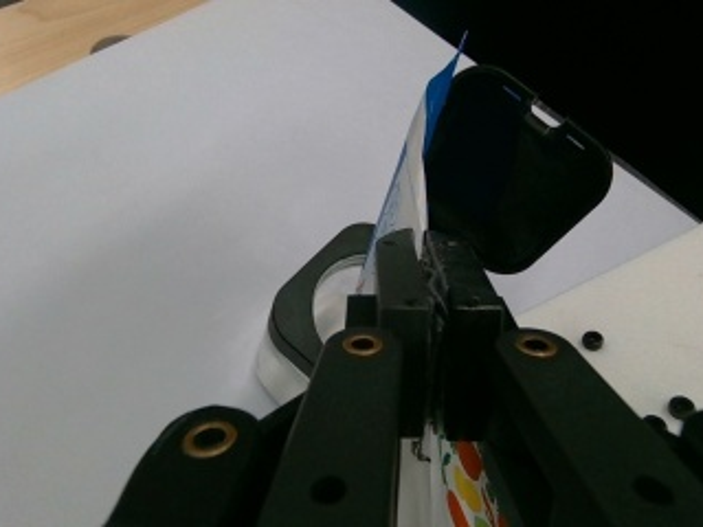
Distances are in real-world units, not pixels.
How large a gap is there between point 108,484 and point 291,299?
0.397ft

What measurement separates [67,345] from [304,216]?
0.492 ft

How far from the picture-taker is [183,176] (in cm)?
30.4

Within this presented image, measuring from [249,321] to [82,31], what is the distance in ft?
0.89

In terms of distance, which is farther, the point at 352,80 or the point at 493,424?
the point at 352,80

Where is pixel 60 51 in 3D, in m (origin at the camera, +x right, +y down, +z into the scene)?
(-0.210, -0.153, 0.350)

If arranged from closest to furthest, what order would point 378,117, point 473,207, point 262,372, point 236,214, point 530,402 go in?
point 530,402 < point 473,207 < point 262,372 < point 236,214 < point 378,117

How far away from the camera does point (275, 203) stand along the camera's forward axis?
31.3cm

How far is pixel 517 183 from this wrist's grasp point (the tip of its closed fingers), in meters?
0.10

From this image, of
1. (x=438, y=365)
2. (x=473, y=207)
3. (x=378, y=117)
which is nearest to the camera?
(x=438, y=365)

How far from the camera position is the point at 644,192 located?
423 millimetres

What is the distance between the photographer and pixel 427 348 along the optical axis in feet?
0.27

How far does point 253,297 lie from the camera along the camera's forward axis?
0.28 m

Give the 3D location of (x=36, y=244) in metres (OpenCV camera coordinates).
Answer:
(-0.168, -0.010, 0.260)

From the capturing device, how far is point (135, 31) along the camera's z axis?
378mm

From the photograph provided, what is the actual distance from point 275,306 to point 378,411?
0.442 feet

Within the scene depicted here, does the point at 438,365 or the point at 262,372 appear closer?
the point at 438,365

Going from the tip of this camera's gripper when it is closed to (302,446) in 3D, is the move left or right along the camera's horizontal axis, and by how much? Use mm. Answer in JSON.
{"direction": "left", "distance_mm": 20}

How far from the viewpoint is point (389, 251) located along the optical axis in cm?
10.8

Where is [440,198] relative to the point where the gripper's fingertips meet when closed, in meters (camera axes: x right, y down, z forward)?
(0.025, -0.031, 0.098)

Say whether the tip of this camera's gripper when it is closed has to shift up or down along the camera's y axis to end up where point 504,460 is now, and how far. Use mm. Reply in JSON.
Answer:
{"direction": "down", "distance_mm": 29}

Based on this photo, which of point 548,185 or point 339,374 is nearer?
point 339,374

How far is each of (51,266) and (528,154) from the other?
0.24 meters

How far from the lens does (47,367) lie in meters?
0.23

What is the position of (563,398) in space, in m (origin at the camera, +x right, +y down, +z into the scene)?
(0.028, 0.018, 0.061)

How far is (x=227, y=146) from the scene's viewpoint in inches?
12.78

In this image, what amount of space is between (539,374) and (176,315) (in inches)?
9.03
